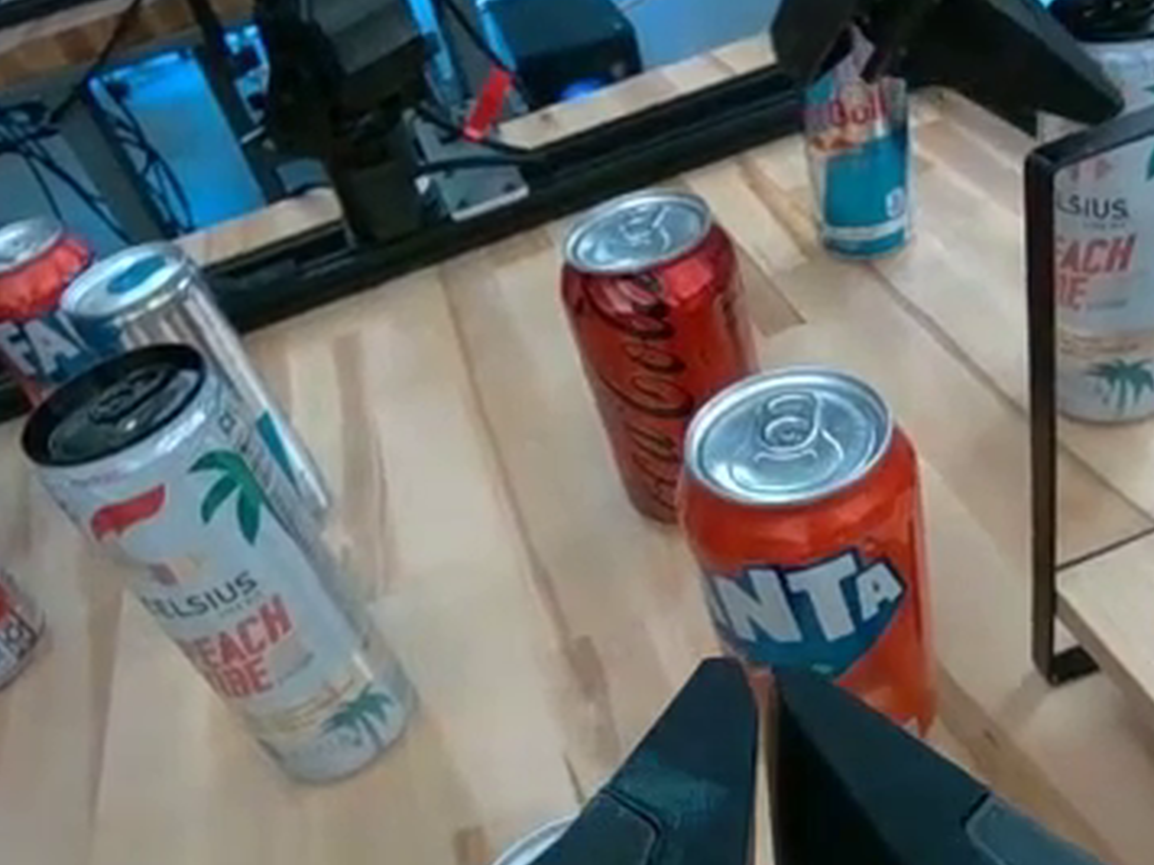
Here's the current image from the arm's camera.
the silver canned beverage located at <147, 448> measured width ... 2.1 inches
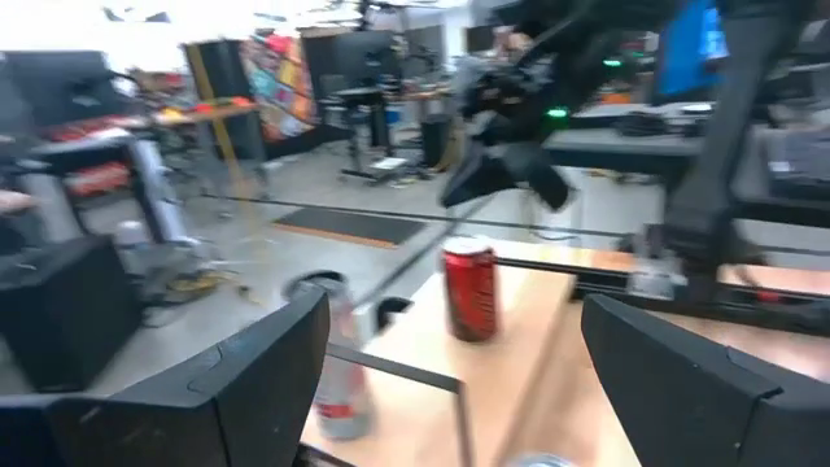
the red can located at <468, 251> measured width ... 2.2 inches
